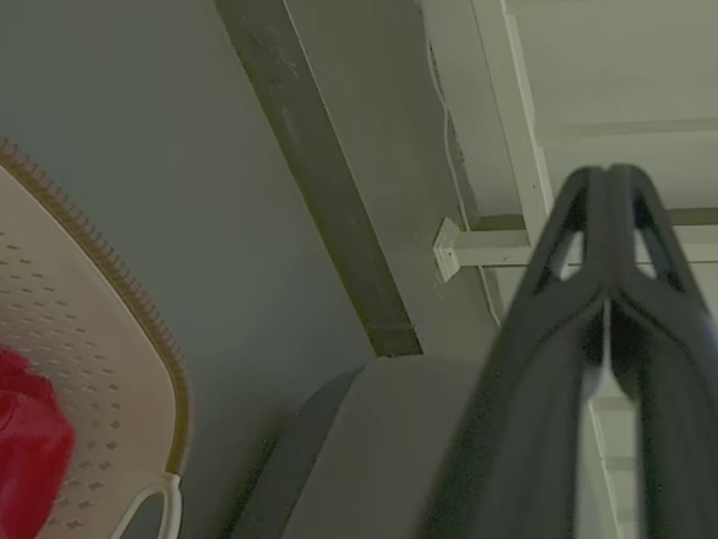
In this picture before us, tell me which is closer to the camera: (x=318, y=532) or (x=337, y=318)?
(x=318, y=532)

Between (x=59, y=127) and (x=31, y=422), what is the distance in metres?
0.229

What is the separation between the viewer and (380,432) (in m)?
0.740

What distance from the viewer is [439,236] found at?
43.04 inches

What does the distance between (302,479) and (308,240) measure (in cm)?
28.9

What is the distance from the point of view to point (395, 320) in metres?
1.012

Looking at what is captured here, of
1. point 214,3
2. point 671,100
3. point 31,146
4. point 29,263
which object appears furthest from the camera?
point 671,100

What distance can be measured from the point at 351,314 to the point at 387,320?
0.158 ft

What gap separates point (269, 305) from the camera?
850 mm

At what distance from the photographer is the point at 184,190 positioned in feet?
2.395

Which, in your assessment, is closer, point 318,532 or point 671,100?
point 318,532

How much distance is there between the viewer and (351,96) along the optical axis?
84.4 centimetres

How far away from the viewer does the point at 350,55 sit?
84.1 cm

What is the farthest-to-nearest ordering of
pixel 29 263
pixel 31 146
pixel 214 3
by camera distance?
pixel 214 3, pixel 31 146, pixel 29 263

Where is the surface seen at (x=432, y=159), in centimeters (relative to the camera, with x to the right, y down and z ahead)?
(10.3, -16.1, 105.9)

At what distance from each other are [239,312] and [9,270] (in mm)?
337

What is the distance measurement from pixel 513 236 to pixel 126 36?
0.600 metres

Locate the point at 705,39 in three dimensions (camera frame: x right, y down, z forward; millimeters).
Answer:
(459, -309, 859)

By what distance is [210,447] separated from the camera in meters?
0.771

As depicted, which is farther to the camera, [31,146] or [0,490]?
[31,146]

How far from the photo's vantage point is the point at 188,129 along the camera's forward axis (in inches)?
28.64

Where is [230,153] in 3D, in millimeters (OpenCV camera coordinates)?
(-129, -121, 785)

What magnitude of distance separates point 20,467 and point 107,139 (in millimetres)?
269
